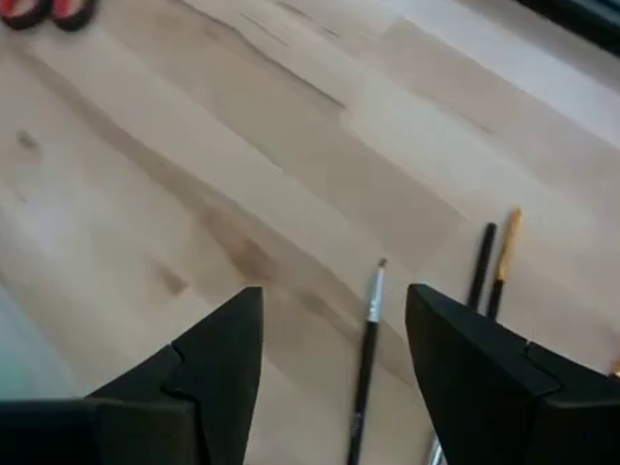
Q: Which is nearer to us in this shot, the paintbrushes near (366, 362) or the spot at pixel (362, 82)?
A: the paintbrushes near (366, 362)
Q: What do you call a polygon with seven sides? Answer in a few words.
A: A heptagon
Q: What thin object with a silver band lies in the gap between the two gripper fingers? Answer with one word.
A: Paintbrush
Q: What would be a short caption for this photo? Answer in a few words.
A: Gripper above paintbrushes on wood
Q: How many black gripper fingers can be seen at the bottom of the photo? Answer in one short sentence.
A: There are two black gripper fingers.
